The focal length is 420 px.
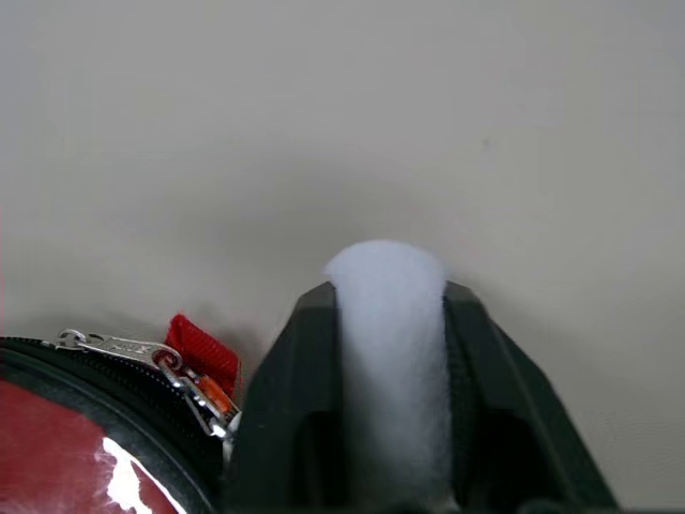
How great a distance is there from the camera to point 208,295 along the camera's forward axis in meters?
0.12

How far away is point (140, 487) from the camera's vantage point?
0.310 ft

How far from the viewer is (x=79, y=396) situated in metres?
0.10

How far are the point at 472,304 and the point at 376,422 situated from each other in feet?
0.08

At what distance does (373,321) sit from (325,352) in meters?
0.01

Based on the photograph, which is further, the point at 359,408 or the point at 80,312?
the point at 80,312

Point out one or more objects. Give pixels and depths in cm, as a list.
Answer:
- zipper slider (162,359): 10.6 cm

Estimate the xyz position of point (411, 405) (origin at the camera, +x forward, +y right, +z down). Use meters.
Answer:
(0.068, 0.012, 0.024)

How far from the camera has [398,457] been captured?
0.07 metres

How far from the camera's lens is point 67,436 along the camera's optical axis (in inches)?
3.96

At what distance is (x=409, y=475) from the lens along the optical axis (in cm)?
6.6

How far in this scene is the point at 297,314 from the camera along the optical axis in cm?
7.5

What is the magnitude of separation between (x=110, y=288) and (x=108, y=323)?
0.01m

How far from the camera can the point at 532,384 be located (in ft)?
0.20

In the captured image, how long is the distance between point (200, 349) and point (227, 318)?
14 millimetres

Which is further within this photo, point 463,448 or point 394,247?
point 394,247

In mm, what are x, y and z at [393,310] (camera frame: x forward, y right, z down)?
(74, 10, 9)

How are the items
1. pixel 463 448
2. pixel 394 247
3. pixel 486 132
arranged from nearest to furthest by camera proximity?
pixel 463 448
pixel 394 247
pixel 486 132
